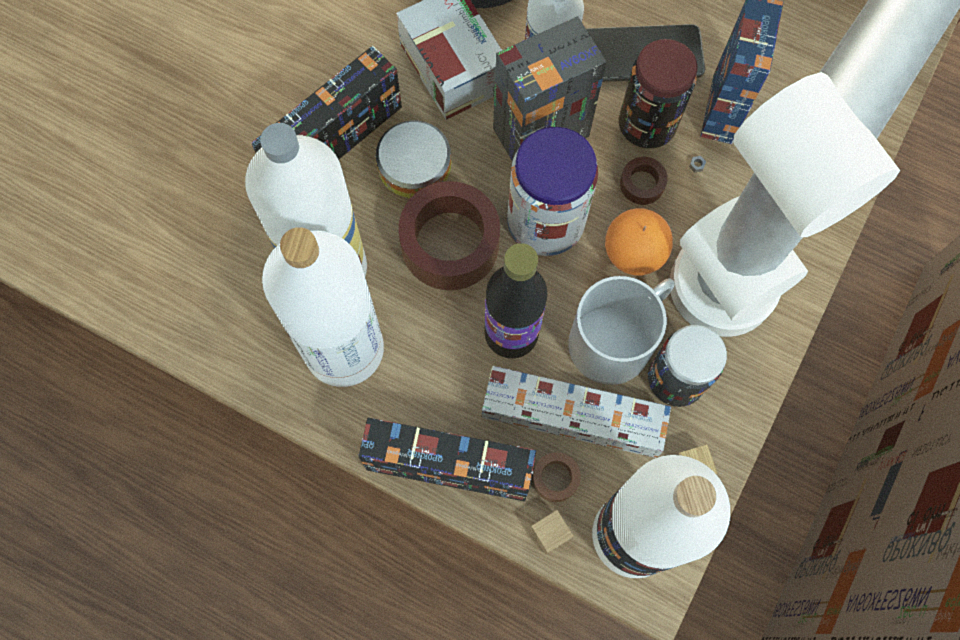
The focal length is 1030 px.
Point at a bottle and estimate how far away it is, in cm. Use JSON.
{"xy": [300, 188], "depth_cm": 90.2}
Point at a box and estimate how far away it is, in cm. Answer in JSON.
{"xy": [348, 104], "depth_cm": 112.3}
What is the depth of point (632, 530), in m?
0.847
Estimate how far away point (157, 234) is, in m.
1.172
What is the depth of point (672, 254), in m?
1.169
